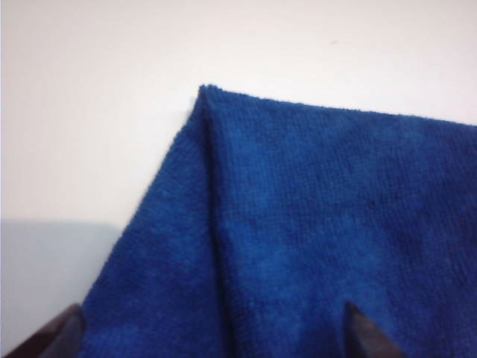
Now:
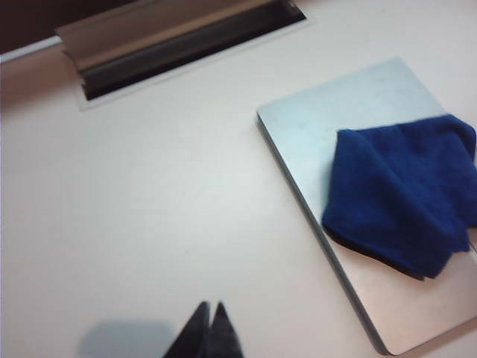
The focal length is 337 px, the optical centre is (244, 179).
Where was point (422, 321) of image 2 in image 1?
out of view
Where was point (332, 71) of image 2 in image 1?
out of view
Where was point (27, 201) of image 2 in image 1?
out of view
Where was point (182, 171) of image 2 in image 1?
out of view
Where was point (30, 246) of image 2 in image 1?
out of view
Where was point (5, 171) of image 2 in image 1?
out of view
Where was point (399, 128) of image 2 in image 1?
out of view
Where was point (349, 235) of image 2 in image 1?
out of view
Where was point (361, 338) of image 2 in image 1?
out of view
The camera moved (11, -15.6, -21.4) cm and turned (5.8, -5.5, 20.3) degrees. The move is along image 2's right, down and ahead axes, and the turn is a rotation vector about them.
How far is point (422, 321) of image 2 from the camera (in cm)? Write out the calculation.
Match in image 1: out of view, so can't triangulate
Depth by eye ~ 33.6 cm
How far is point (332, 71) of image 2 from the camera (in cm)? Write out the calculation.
Match in image 1: out of view, so can't triangulate
Depth by eye ~ 51.9 cm
